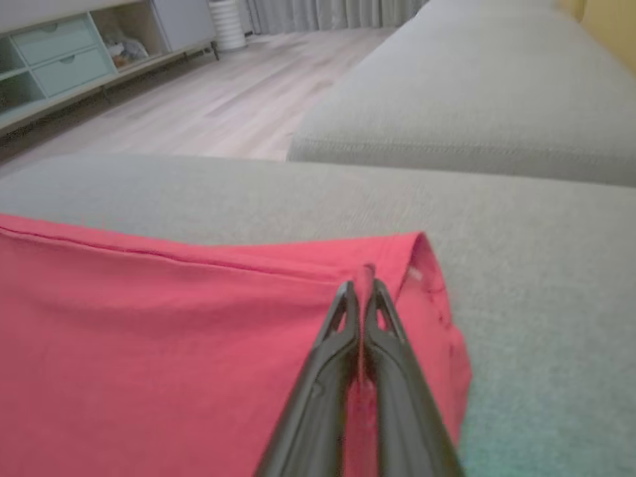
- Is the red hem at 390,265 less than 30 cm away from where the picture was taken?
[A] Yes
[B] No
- [A] Yes
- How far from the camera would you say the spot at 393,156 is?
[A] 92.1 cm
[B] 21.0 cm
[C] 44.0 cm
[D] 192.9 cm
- [C] 44.0 cm
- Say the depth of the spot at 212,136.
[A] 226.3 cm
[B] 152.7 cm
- [B] 152.7 cm
